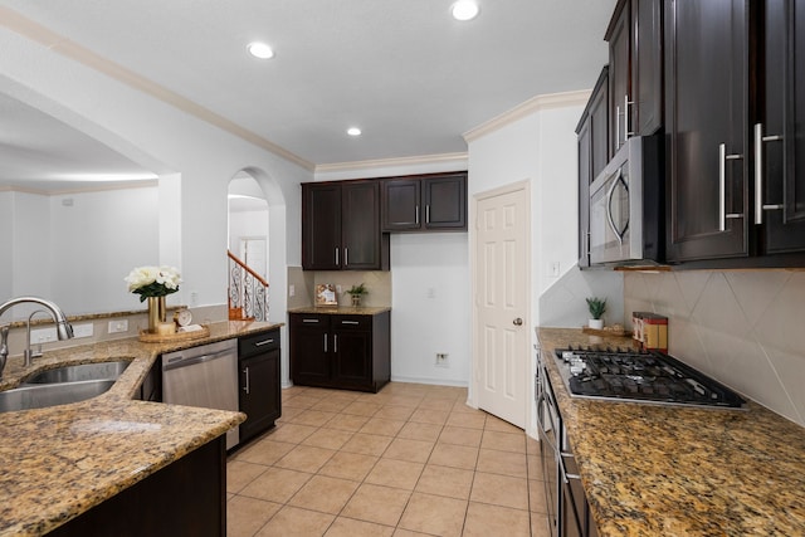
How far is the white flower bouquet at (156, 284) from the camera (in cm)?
250.2
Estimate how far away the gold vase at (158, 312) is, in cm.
258.6
